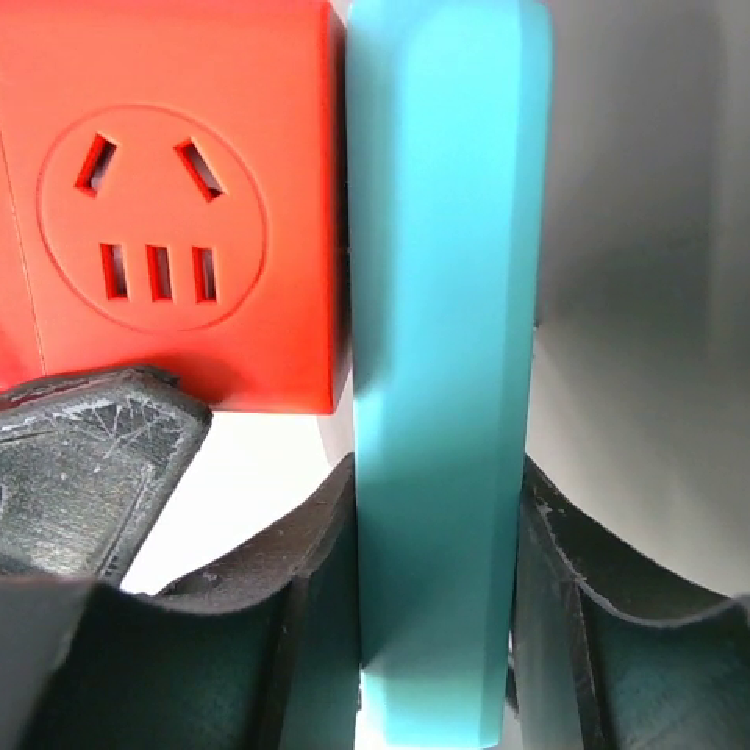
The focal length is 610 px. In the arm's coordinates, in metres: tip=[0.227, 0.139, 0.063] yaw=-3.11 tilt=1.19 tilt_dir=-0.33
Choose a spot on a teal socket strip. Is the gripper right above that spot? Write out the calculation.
Teal socket strip: pixel (449, 77)
Spot straight below the gripper: (628, 414)
Gap right in the image ≈ 0.025 m (as if seen from straight overhead; perspective puts the point's pixel left of the landing spot)
Gap up in the image ≈ 0.086 m
Image right, in the arm's axes = (cos(yaw), sin(yaw)) = (cos(-3.11), sin(-3.11)) = (-1.000, -0.032)
Image up, in the arm's axes = (-sin(yaw), cos(yaw)) = (0.032, -1.000)
Move = gap right * image right + gap up * image up = 0.025 * (-1.000, -0.032) + 0.086 * (0.032, -1.000) = (-0.022, -0.087) m
Target = tip + move = (0.227, 0.139) + (-0.022, -0.087) = (0.205, 0.052) m
Length of the move = sqrt((-0.022)^2 + (-0.087)^2) = 0.090 m
Lined up (within 0.02 m)? 0.090 >= 0.02, so no
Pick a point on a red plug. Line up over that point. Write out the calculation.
Red plug: pixel (150, 144)
Spot straight below the gripper: (628, 414)
Gap right in the image ≈ 0.020 m (as if seen from straight overhead; perspective puts the point's pixel left of the landing spot)
Gap up in the image ≈ 0.079 m
Image right, in the arm's axes = (cos(yaw), sin(yaw)) = (cos(-3.11), sin(-3.11)) = (-1.000, -0.032)
Image up, in the arm's axes = (-sin(yaw), cos(yaw)) = (0.032, -1.000)
Move = gap right * image right + gap up * image up = 0.020 * (-1.000, -0.032) + 0.079 * (0.032, -1.000) = (-0.017, -0.080) m
Target = tip + move = (0.227, 0.139) + (-0.017, -0.080) = (0.210, 0.059) m
Length of the move = sqrt((-0.017)^2 + (-0.080)^2) = 0.082 m
Already lined up (within 0.02 m)? 0.082 >= 0.02, so no
